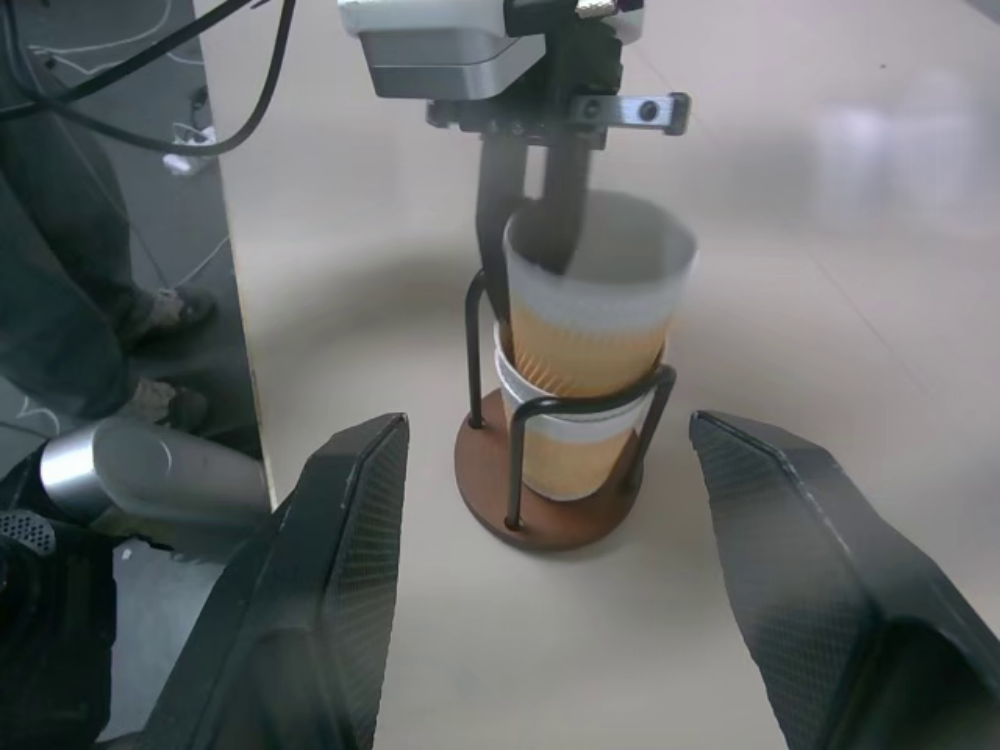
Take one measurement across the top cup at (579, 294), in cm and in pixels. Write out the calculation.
True span ≈ 6.2 cm
Endpoints: (511, 300), (682, 286)
Apparent span = sqrt((682 - 511)^2 + (300 - 286)^2) = 172 px
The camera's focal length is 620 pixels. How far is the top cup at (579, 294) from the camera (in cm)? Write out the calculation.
Distance = focal length * true span / apparent span = 620 * 6.2 / 172 = 22.3 cm
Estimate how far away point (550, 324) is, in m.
0.223
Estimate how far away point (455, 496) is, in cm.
34.7
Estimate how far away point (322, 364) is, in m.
0.393
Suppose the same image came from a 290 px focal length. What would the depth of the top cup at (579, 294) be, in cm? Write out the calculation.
Distance = focal length * true span / apparent span = 290 * 6.2 / 172 = 10.5 cm
